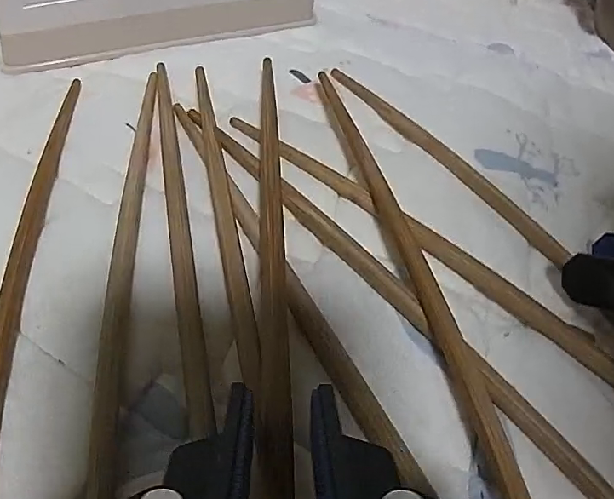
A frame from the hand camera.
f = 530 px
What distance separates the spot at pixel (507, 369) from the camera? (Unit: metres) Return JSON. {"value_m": 0.158}
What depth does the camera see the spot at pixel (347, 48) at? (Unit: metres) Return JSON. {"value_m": 0.290}
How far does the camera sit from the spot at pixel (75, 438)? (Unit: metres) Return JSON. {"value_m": 0.124}
